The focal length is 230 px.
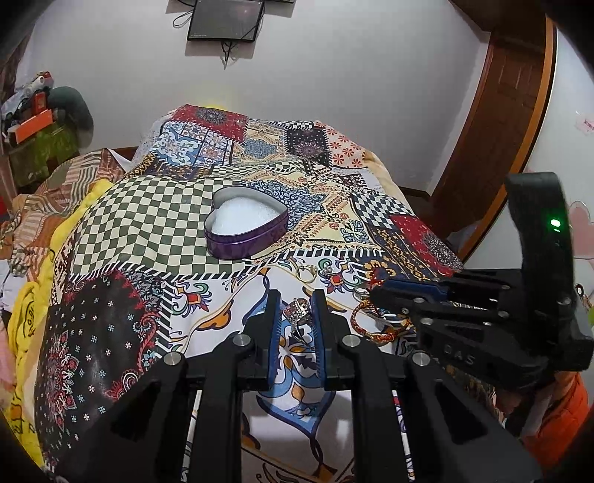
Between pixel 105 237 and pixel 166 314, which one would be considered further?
pixel 105 237

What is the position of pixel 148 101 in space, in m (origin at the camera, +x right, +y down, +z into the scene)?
(-0.932, -0.858, 1.006)

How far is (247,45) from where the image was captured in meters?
0.954

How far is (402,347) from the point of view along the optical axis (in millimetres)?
150

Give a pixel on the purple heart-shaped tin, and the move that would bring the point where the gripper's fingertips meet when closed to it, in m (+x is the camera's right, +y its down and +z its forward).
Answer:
(245,227), offset (-0.059, -0.049, 0.124)

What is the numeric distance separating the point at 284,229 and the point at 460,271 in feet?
0.663

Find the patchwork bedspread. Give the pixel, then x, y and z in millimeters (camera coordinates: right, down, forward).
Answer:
(156,208), at (-188, -41, 260)

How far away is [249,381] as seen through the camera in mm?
63

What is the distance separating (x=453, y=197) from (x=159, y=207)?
217.8cm

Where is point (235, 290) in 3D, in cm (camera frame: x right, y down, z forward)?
(-5.7, 4.7, 20.1)

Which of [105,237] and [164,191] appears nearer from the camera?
[105,237]

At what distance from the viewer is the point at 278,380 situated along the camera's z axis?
122 mm

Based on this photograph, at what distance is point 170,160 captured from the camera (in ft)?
1.397

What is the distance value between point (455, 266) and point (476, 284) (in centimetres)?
25.7

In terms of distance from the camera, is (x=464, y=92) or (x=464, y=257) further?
(x=464, y=92)

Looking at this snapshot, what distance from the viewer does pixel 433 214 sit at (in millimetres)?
1930

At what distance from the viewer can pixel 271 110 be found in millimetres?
1303

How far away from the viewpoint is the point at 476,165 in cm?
143.1

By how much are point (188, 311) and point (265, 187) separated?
23.5cm
